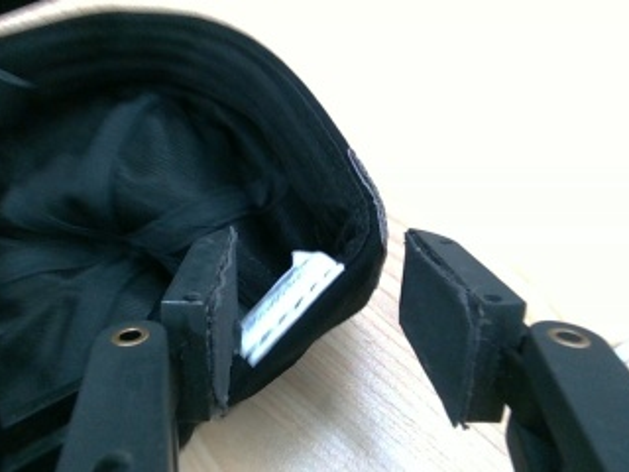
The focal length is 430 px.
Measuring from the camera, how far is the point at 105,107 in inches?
7.69

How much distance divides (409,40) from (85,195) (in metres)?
0.256

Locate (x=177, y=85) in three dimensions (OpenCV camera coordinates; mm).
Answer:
(-63, -69, 192)

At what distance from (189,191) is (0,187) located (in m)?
0.089

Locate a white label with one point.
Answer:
(287, 307)

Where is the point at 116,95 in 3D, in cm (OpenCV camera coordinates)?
(-9.4, -6.7, 19.6)

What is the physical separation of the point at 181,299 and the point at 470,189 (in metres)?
0.190

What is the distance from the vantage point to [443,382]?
0.274ft

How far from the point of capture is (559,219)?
8.47 inches

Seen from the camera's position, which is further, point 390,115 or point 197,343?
point 390,115

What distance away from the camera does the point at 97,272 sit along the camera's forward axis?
0.179 m

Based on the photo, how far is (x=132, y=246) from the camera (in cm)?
18.2

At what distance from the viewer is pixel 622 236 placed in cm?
21.0

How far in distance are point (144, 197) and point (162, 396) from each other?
0.469 ft

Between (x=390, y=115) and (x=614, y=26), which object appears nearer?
(x=390, y=115)

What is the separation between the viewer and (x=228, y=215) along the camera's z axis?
181mm

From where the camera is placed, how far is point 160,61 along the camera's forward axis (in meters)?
0.188

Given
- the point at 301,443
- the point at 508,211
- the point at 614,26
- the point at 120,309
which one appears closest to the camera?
the point at 301,443
